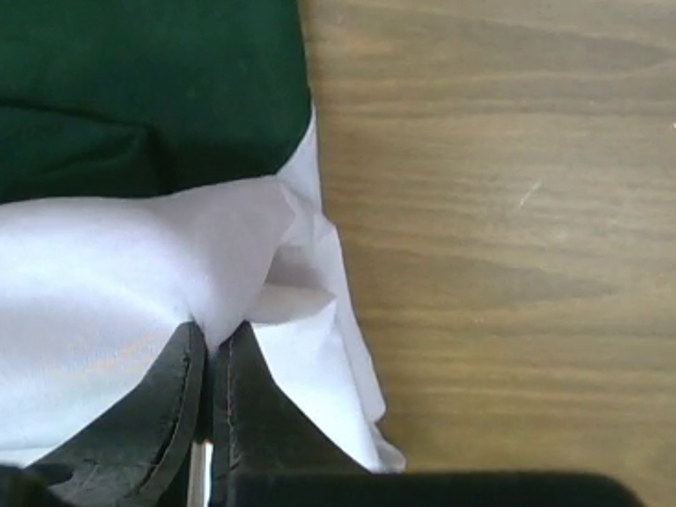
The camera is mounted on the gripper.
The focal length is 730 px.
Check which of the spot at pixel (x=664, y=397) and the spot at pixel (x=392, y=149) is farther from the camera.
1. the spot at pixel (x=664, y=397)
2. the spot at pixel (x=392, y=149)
1

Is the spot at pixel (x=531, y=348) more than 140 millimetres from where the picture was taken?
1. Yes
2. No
1

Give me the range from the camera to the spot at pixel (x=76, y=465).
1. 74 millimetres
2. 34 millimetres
1

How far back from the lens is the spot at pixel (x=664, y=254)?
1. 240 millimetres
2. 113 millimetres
1

